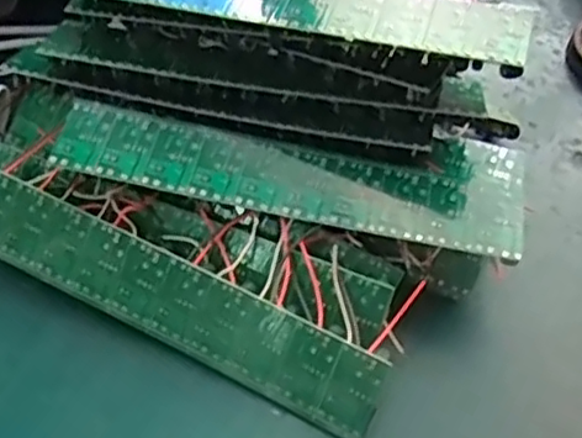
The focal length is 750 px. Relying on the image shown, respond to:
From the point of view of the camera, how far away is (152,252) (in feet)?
1.07

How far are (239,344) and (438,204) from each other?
105mm

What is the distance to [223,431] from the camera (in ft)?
1.02

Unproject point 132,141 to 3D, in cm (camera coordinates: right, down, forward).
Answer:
(-7.0, -3.5, 33.3)

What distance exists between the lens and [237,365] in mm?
319

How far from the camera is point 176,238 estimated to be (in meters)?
0.33

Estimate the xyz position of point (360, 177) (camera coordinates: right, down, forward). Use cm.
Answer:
(3.1, -1.9, 33.3)

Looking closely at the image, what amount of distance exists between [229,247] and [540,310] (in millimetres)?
145

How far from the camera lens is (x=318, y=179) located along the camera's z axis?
33.2 centimetres

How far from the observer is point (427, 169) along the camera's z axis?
33.9cm

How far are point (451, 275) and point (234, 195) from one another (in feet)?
0.35

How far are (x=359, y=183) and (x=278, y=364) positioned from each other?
8.6 centimetres

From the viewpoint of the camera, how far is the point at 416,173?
0.34m

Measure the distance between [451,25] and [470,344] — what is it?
139mm

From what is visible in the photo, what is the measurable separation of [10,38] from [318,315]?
256mm

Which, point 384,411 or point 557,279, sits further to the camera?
point 557,279

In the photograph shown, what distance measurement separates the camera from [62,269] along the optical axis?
1.114 feet

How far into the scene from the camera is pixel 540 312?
346 millimetres

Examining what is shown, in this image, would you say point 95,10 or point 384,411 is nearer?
point 384,411

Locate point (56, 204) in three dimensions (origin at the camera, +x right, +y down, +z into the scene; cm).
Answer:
(-10.6, -0.7, 33.7)
